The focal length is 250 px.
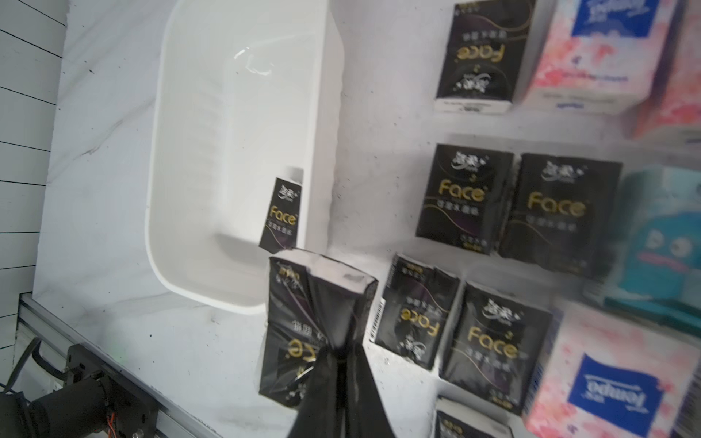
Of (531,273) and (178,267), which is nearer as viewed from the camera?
(531,273)

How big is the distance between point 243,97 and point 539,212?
27.9cm

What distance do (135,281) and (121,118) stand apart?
220 mm

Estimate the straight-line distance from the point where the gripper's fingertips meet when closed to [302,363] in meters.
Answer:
0.020

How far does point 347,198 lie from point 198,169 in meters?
0.156

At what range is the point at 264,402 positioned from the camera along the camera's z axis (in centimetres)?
24.1

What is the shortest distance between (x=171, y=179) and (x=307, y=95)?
0.476 feet

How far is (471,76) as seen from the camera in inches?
6.39

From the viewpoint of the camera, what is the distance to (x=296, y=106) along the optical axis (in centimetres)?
23.8

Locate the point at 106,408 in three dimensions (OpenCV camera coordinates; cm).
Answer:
(-29.6, 22.2, 30.8)

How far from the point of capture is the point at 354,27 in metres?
0.219

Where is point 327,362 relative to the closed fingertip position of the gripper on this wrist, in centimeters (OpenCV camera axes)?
(-0.6, -0.7, -1.4)

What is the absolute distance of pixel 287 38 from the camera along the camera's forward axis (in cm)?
24.6

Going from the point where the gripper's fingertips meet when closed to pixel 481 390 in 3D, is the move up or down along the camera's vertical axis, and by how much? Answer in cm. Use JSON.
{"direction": "down", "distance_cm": 4.9}

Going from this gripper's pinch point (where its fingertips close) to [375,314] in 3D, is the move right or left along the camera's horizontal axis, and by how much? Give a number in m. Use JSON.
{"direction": "right", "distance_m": 0.026}

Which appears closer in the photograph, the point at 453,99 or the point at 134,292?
the point at 453,99

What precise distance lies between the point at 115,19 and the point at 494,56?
52.2 cm

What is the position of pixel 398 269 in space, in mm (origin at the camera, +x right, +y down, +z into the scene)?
(40, 34, 175)

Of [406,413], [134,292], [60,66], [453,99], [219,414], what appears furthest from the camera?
[60,66]

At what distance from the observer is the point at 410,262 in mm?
174

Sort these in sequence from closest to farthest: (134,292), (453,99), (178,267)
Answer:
(453,99) → (178,267) → (134,292)

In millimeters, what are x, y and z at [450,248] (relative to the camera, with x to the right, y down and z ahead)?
(81, 21, 185)

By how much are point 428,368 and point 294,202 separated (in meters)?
0.151

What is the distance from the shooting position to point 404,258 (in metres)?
0.179

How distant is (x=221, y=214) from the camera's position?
269mm

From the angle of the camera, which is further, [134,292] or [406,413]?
[134,292]

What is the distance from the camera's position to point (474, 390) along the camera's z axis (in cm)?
15.5
